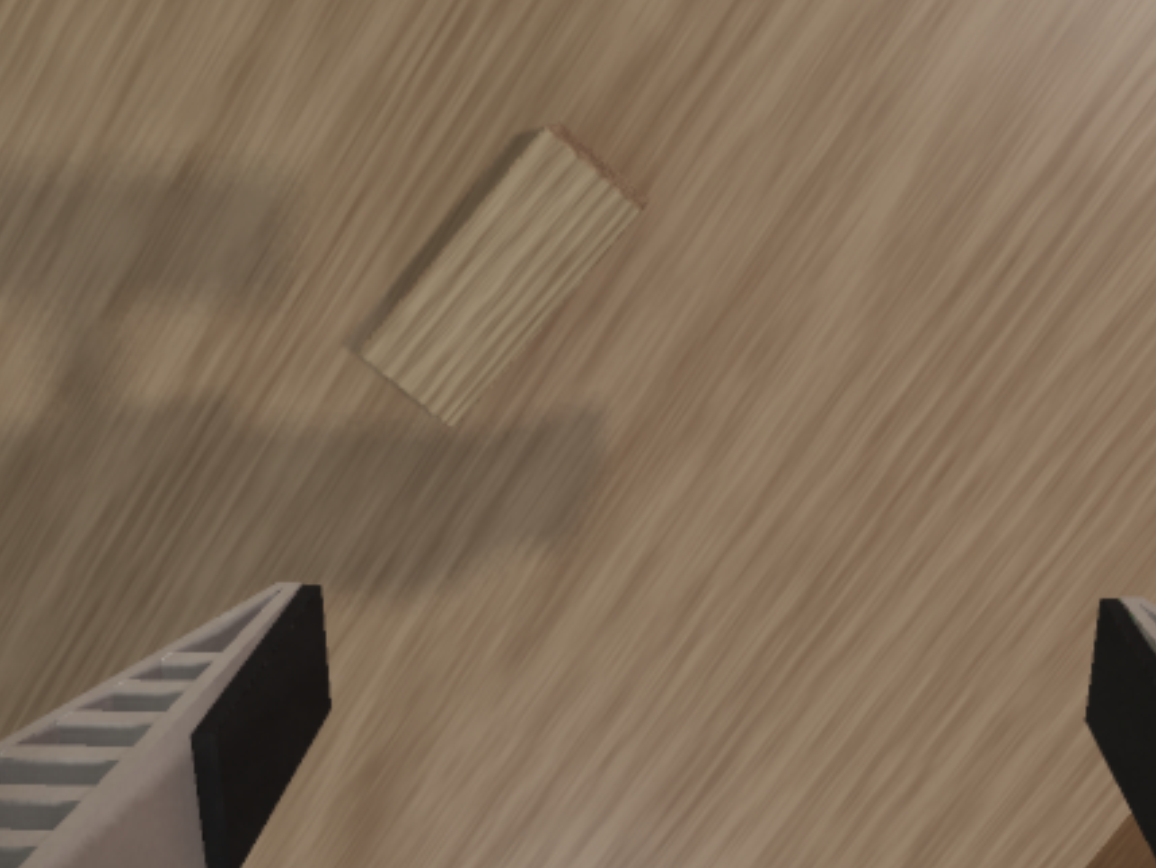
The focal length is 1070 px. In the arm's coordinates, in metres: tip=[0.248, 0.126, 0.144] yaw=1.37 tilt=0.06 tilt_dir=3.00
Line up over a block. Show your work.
Block: at (505, 273)
Spot straight below the gripper: (721, 323)
Gap right in the picture ≈ -0.055 m
Gap up in the picture ≈ 0.017 m
Picture right, in the arm's axes = (cos(yaw), sin(yaw)) = (cos(1.37), sin(1.37)) = (0.199, 0.980)
Picture up, in the arm's axes = (-sin(yaw), cos(yaw)) = (-0.980, 0.199)
Move = gap right × picture right + gap up × picture up = -0.055 × (0.199, 0.980) + 0.017 × (-0.980, 0.199) = (-0.028, -0.051) m
Goal = tip + move = (0.248, 0.126) + (-0.028, -0.051) = (0.220, 0.075) m
Distance to move = √((-0.028)² + (-0.051)²) = 0.058 m
Lined up before the move (within 0.02 m)? 0.058 ≥ 0.02, so no
